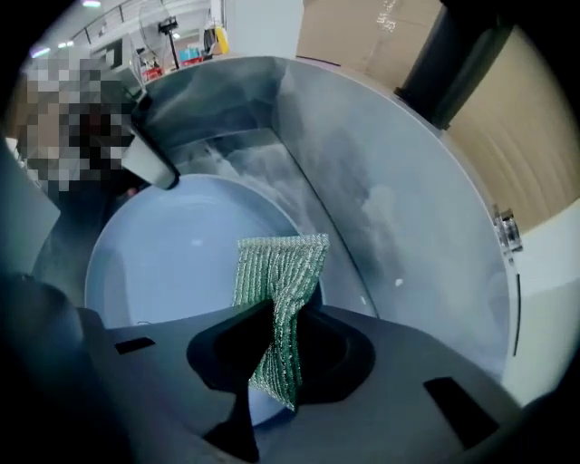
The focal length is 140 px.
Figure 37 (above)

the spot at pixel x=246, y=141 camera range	8.1 inches
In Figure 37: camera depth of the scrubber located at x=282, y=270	4.2 inches
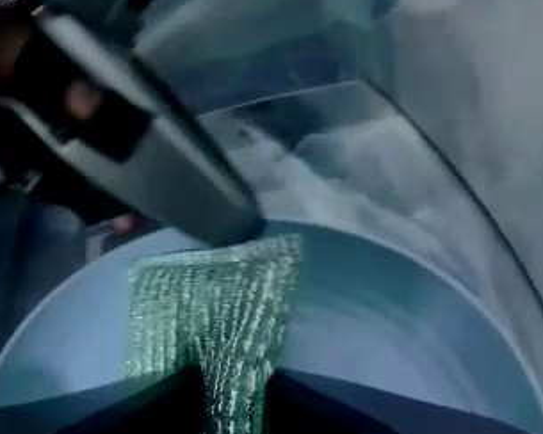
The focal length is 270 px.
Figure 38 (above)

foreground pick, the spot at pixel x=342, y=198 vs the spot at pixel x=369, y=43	the spot at pixel x=342, y=198
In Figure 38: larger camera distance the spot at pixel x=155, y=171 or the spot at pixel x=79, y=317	the spot at pixel x=79, y=317
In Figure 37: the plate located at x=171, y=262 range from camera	4.9 inches
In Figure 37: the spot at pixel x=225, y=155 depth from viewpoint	7.3 inches
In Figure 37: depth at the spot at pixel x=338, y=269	5.7 inches
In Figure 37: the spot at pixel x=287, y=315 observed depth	3.4 inches
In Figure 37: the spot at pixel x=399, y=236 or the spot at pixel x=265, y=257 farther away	the spot at pixel x=265, y=257
